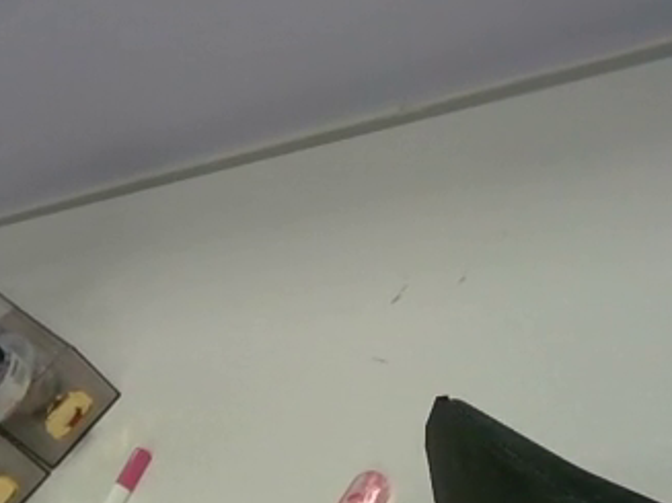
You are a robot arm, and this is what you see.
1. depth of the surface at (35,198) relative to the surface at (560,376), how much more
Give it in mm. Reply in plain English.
Estimated 453 millimetres.
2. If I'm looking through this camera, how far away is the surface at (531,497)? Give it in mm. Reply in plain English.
102 millimetres or so.
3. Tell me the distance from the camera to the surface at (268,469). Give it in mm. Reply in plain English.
Close to 500 millimetres.
